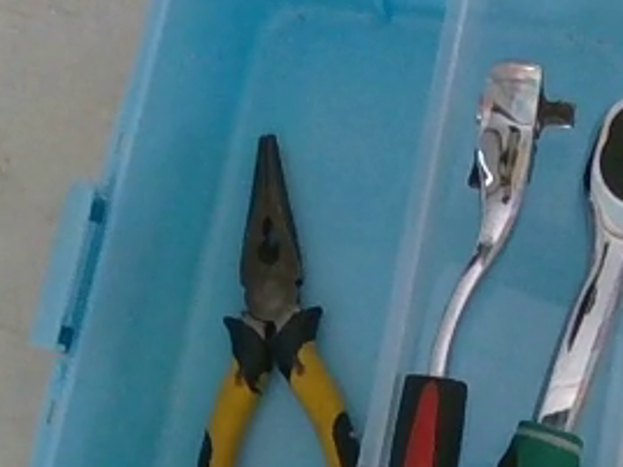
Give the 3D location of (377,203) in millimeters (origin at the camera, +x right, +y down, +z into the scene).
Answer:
(24, -10, 324)

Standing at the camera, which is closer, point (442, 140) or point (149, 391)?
point (442, 140)

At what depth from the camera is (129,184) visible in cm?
27.2

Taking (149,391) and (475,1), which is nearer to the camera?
(475,1)

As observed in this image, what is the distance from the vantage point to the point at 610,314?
21.8 cm

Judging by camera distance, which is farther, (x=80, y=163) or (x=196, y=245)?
(x=80, y=163)

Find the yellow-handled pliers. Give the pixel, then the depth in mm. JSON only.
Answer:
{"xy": [228, 458], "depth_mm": 302}

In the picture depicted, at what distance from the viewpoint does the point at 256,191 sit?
0.324m

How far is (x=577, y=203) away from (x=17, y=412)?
0.716ft

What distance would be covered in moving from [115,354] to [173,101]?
80 millimetres

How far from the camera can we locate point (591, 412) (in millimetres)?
215

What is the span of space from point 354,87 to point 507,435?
0.527 ft

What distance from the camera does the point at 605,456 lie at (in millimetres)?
211

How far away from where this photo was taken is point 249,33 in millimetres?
340

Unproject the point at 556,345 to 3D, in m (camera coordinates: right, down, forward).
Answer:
(0.060, 0.027, 0.220)

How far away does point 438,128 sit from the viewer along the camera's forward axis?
8.93 inches

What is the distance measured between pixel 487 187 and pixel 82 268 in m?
0.114

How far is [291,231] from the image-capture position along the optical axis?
1.050ft
